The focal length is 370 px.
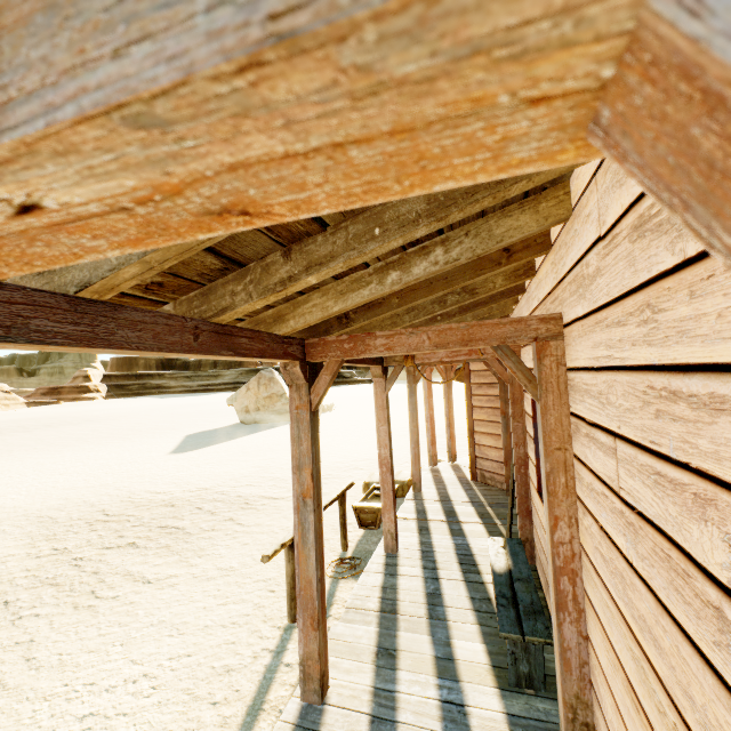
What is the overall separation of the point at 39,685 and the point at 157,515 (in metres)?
4.93

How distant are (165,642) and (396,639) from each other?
276 centimetres

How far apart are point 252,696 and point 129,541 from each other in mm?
5015

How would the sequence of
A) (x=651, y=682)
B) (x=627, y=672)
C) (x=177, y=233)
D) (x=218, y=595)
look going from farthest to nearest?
1. (x=218, y=595)
2. (x=627, y=672)
3. (x=651, y=682)
4. (x=177, y=233)

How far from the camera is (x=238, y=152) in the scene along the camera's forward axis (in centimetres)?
25

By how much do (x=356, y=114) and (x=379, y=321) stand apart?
132 inches

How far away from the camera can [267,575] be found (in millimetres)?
5504

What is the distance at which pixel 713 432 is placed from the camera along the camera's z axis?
34.7 inches

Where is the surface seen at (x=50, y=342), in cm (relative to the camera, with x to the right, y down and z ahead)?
(-98, -7, 114)

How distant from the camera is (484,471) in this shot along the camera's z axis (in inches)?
310

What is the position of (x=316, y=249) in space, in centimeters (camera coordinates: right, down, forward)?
(-22, -53, 167)

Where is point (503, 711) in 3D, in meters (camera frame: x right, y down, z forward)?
(1.00, 2.50, 2.64)

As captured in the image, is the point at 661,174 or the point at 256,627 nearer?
the point at 661,174

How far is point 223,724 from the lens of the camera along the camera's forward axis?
3127mm

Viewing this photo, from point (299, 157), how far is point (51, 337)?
1293mm

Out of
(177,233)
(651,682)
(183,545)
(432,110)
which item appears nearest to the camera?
(432,110)

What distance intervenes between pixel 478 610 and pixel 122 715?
135 inches

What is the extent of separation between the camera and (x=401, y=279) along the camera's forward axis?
2209 millimetres

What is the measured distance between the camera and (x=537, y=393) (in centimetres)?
238

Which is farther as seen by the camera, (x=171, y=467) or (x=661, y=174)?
(x=171, y=467)

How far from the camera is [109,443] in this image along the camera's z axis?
66.3 ft

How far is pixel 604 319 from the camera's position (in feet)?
5.14

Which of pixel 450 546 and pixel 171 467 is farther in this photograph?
pixel 171 467
